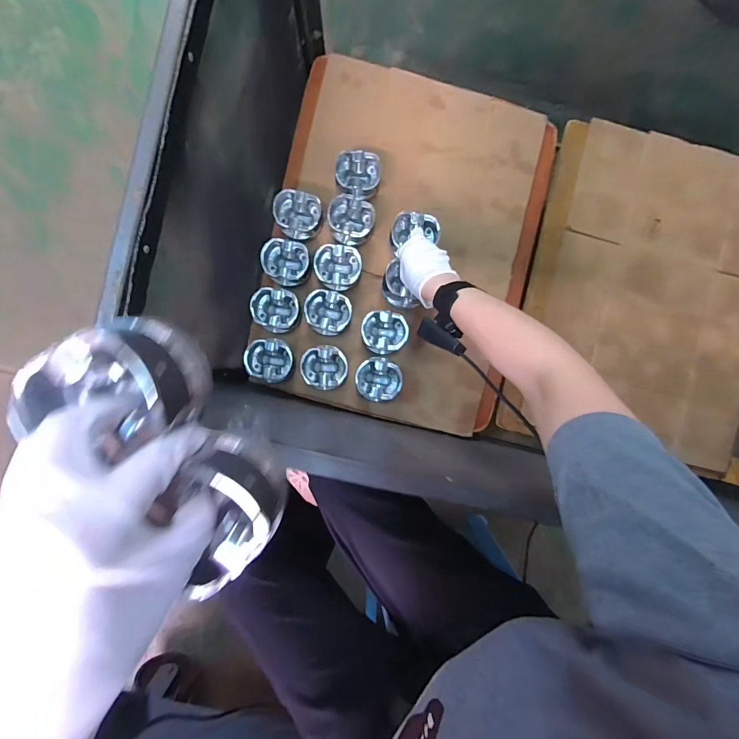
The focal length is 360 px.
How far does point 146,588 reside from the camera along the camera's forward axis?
16.5 cm

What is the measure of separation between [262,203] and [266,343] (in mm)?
267

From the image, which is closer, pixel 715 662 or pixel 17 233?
pixel 715 662

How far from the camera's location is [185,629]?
3.255ft

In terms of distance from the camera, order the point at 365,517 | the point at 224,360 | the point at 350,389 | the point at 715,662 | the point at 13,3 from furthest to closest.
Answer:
the point at 13,3 → the point at 350,389 → the point at 224,360 → the point at 365,517 → the point at 715,662

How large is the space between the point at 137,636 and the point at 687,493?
31.2 centimetres

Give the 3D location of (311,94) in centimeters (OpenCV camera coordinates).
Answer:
(-11.4, -54.0, 70.0)

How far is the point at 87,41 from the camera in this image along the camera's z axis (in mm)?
986

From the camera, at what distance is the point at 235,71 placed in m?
0.467

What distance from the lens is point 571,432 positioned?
286 millimetres

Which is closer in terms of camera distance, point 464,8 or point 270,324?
point 270,324

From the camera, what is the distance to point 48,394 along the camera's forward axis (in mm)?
208

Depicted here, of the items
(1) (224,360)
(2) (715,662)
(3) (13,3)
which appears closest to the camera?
(2) (715,662)

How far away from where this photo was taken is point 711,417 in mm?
712

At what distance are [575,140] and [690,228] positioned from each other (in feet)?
0.956

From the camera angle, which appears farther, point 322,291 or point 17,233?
point 17,233

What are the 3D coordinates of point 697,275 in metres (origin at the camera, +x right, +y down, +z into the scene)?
(0.671, -0.192, 0.727)

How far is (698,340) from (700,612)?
0.791m

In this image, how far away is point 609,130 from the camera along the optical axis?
2.365 feet

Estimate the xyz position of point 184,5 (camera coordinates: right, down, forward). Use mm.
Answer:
(-184, -362, 354)

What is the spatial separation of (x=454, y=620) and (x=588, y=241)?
0.711 m

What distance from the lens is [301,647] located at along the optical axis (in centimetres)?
48.5

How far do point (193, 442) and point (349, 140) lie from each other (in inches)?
27.60
